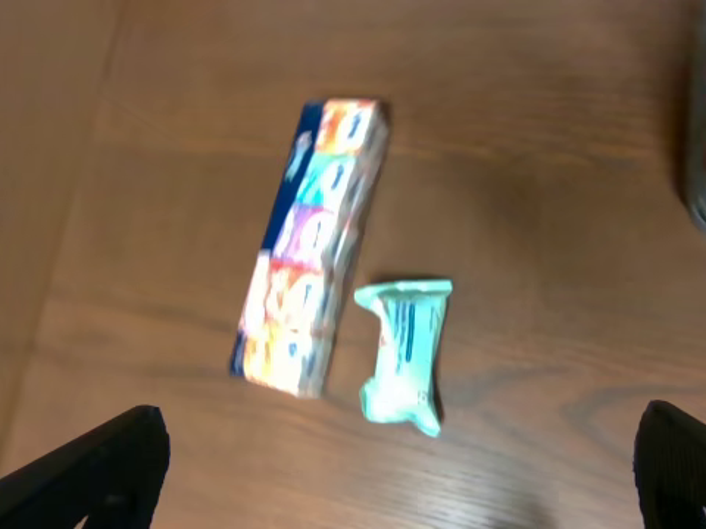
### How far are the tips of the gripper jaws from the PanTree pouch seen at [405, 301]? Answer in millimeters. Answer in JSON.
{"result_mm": 311}

